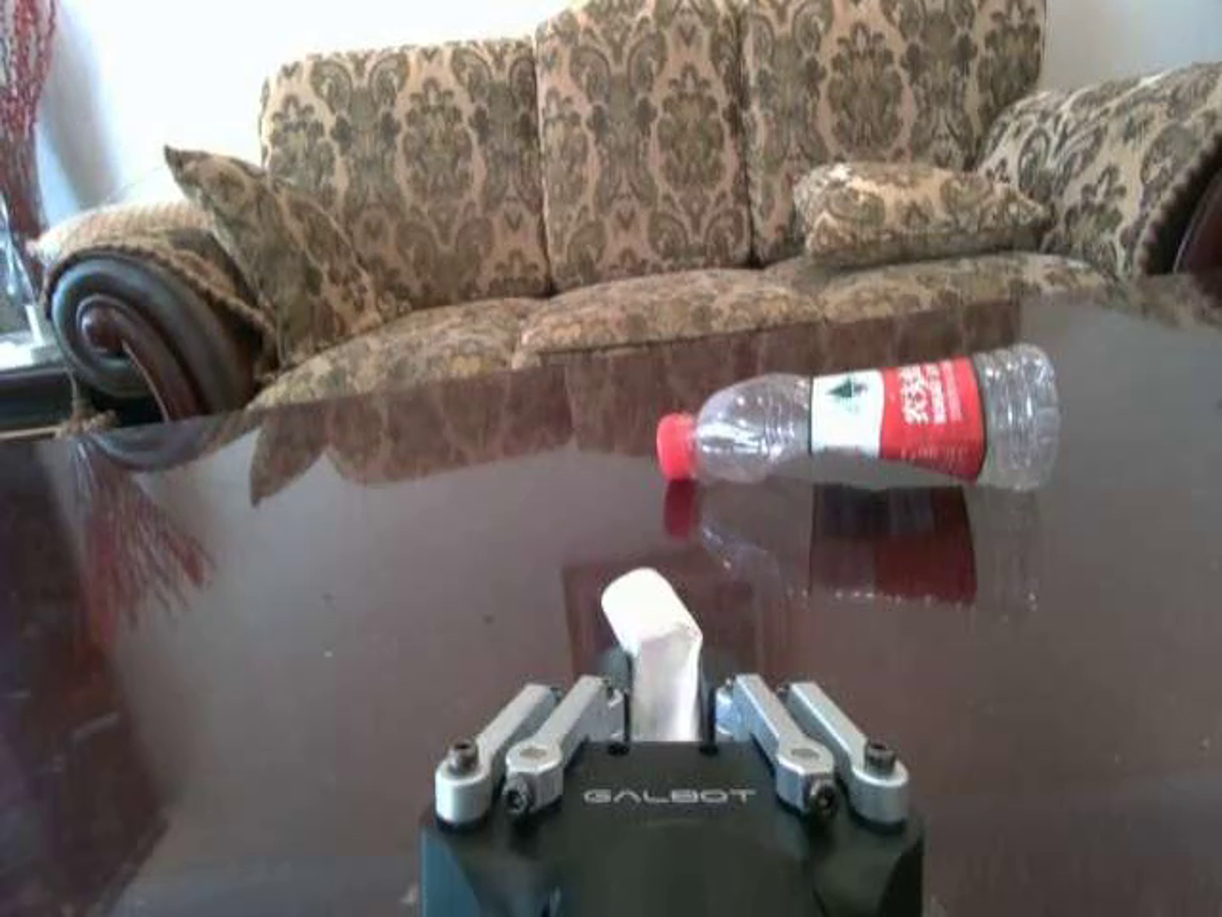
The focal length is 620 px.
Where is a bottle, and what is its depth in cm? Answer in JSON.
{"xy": [974, 419], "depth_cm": 35.7}
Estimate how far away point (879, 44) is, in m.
1.51
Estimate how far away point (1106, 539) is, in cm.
31.7
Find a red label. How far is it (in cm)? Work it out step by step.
Location: (930, 402)
Opposite edges: (883, 418), (982, 418)
Size in pixels = 982 - 883 = 99 px
Actual size ~ 5.4 cm
Distance = focal length * actual size / size in pixels = 620 * 5.4 / 99 = 33.8 cm
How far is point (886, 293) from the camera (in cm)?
110.2
